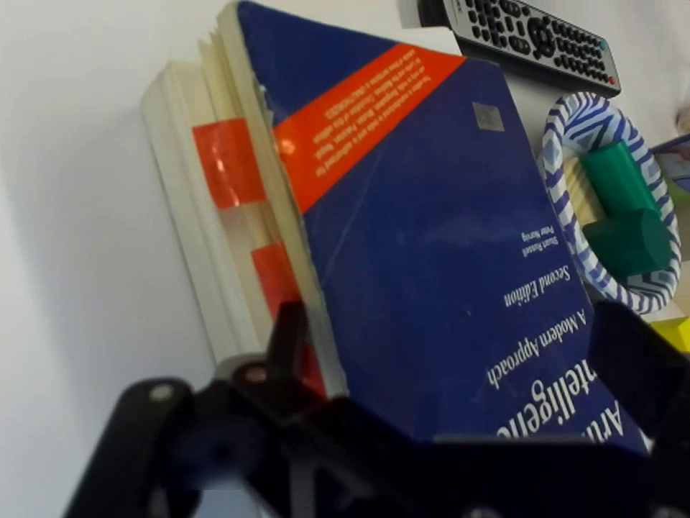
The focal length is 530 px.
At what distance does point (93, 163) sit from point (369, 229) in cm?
10.0

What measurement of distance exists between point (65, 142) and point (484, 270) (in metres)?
0.157

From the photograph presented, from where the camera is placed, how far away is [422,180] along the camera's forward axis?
194 mm

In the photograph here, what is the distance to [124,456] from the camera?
89mm

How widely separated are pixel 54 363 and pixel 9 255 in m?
0.036

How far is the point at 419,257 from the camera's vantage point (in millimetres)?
180

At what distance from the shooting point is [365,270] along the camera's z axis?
0.163m

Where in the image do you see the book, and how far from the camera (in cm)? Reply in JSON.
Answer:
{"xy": [416, 237], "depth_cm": 18.3}

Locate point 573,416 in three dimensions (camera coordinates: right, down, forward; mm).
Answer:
(91, 63, 208)

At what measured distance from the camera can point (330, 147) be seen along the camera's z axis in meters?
0.167

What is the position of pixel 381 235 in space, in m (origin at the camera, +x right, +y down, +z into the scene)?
(0.012, -0.008, 0.171)

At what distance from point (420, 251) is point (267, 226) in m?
0.054

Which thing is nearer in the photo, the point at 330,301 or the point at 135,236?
the point at 330,301

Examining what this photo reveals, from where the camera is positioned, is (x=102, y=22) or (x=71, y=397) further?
(x=102, y=22)

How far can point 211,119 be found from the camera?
16.7 centimetres

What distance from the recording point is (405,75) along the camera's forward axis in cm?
20.7

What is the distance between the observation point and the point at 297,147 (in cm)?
15.8

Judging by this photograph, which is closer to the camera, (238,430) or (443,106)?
(238,430)
